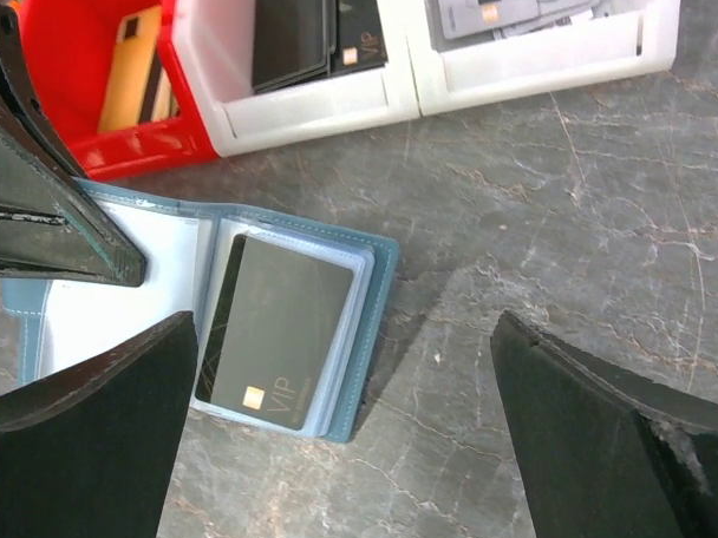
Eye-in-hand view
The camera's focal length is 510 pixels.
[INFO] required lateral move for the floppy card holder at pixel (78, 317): Left
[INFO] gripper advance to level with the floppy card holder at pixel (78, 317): 32 mm
